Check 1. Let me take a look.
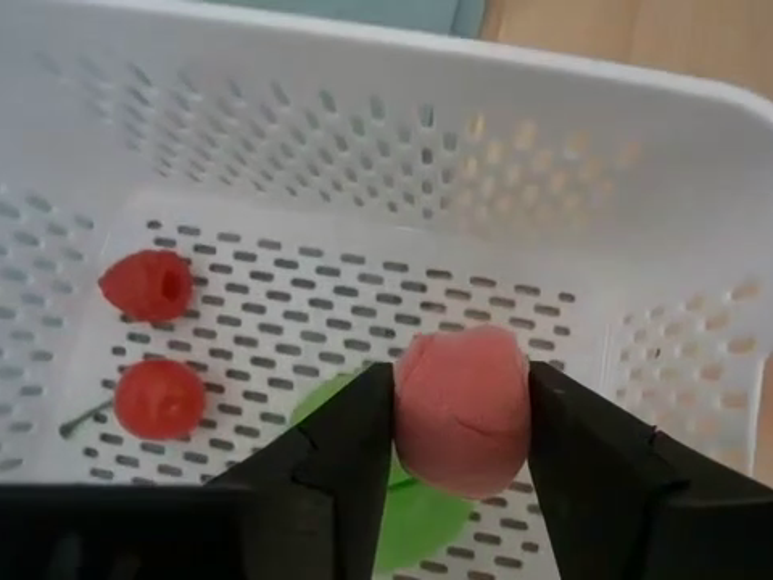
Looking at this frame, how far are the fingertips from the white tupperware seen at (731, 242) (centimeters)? I estimate 6.5 centimetres.
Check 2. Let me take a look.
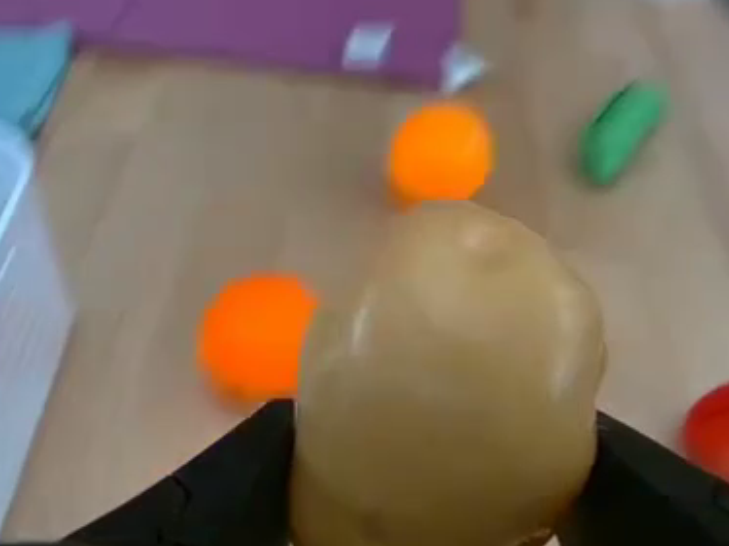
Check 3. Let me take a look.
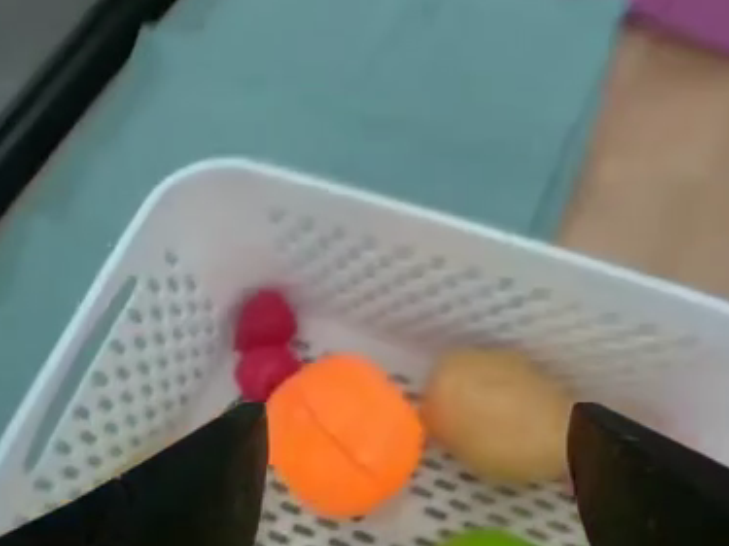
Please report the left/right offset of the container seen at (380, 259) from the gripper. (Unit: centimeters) Around 0.6 centimetres to the left.
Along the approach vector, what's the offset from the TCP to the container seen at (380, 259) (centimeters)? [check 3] 10.6 centimetres.
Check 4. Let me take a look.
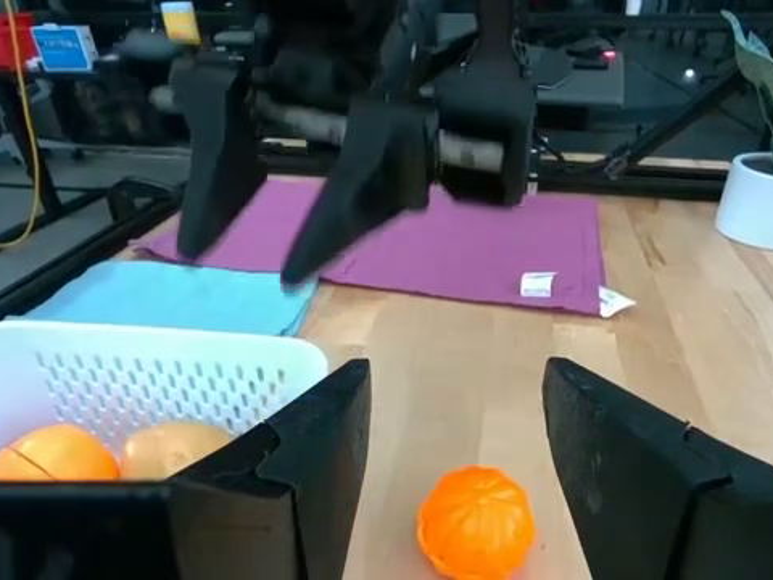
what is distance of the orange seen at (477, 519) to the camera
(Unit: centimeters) About 22.9 centimetres.
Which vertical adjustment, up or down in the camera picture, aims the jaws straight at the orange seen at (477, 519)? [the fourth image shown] I'd say down.
